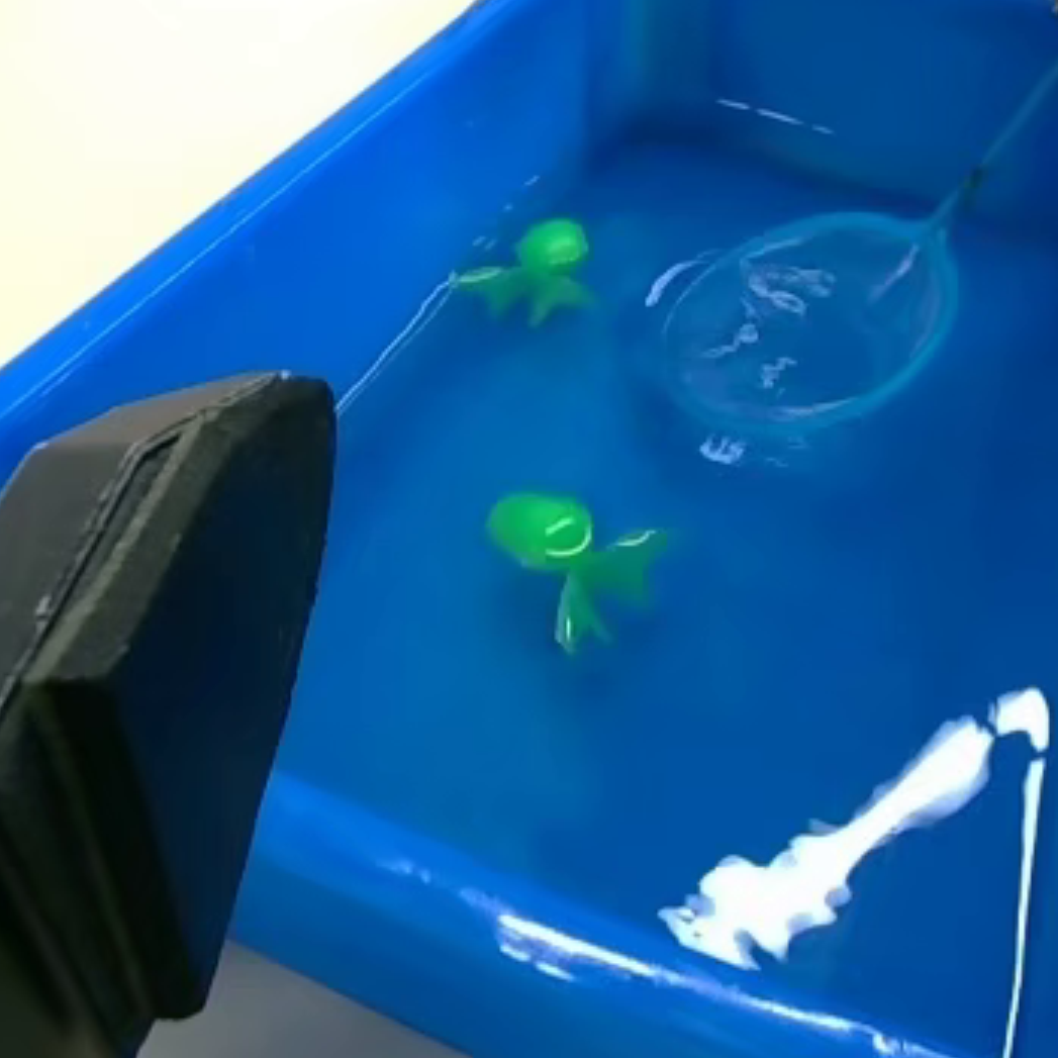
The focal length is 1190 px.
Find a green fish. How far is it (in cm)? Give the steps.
Pixel: (541, 532)
Opposite edges: (508, 553), (641, 602)
Size in pixels = sqrt((641 - 508)^2 + (602 - 553)^2) = 142 px
Actual size: about 2.8 cm
Distance = focal length * actual size / size in pixels = 1190 * 2.8 / 142 = 23.5 cm
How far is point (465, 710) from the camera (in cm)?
21.5
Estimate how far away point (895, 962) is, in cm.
18.8
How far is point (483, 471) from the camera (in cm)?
25.8
